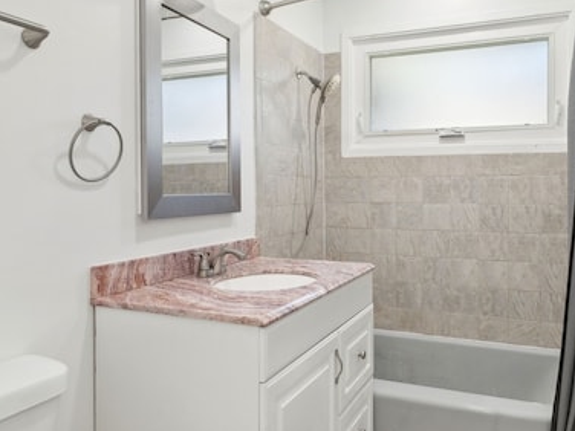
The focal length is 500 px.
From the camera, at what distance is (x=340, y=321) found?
1.78 metres

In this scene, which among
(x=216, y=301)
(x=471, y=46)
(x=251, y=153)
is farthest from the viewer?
(x=471, y=46)

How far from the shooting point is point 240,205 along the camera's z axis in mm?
2192

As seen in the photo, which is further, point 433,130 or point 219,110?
point 433,130

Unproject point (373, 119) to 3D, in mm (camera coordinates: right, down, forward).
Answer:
(528, -583, 3003)

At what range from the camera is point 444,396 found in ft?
6.81

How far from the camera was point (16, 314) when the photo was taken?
129 cm

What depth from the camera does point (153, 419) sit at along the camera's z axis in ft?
4.68

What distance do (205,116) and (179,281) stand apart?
0.64m

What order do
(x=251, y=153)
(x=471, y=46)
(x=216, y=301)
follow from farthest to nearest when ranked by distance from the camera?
(x=471, y=46)
(x=251, y=153)
(x=216, y=301)

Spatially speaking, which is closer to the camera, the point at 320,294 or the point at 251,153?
the point at 320,294

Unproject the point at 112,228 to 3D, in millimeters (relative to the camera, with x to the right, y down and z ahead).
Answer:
(-527, 36, 1565)

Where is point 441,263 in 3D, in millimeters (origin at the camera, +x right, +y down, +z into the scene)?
(862, 266, 2783)

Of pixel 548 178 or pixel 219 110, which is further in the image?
pixel 548 178

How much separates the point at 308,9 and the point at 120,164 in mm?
1714

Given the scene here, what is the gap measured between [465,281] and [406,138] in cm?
87

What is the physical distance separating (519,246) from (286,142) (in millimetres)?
1339

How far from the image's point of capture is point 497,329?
2.67 meters

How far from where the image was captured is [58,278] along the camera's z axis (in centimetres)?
139

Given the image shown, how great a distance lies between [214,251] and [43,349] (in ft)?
2.54

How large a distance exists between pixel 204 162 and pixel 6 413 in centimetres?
111

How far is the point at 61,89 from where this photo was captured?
54.3 inches

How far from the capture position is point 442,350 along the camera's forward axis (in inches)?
108
